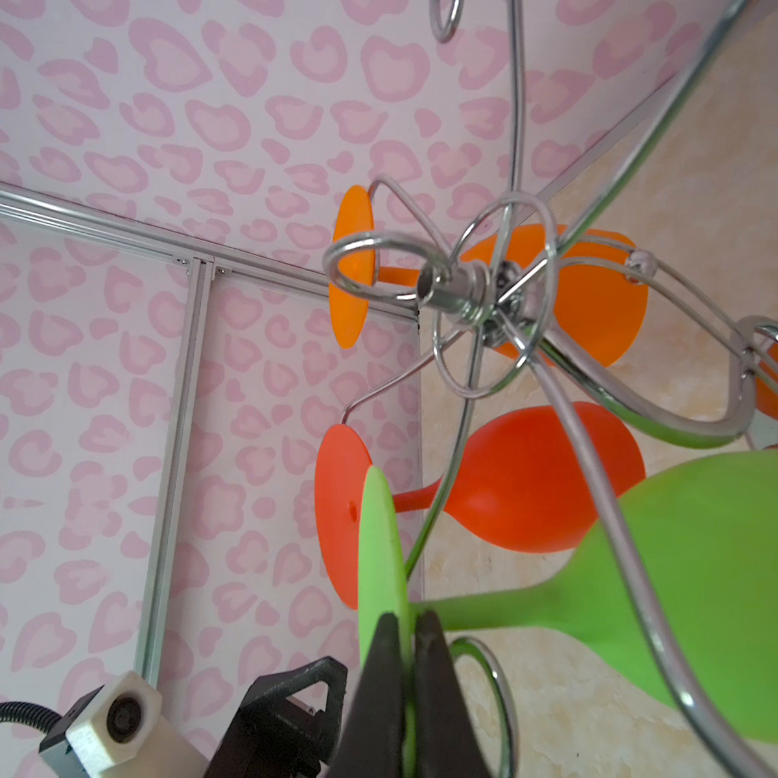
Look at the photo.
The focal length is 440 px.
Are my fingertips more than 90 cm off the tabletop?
Nope

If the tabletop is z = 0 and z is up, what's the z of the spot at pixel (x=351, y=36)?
About 28.9 cm

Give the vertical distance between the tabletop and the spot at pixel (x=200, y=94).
About 41.3 cm

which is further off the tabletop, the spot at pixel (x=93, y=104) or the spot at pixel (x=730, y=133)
The spot at pixel (x=93, y=104)

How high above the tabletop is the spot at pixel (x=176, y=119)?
About 43.6 cm

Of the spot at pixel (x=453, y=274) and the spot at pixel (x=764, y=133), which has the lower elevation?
The spot at pixel (x=764, y=133)

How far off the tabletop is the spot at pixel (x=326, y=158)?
About 26.1 cm

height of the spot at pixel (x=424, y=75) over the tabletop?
About 20.6 cm

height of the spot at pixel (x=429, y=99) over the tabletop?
About 18.8 cm

